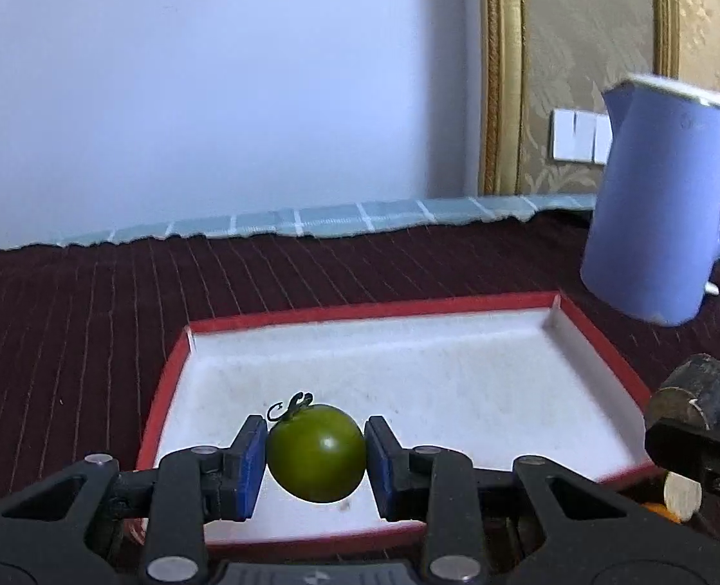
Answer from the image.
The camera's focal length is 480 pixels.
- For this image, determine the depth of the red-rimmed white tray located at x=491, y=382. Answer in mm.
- 343 millimeters
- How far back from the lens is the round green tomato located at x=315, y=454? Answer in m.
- 0.128 meters
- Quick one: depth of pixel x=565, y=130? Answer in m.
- 0.761 meters
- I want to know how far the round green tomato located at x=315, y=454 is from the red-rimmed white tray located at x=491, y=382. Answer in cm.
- 24.3 centimeters
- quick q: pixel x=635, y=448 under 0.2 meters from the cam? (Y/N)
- N
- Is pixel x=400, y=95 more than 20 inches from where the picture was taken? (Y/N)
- Y
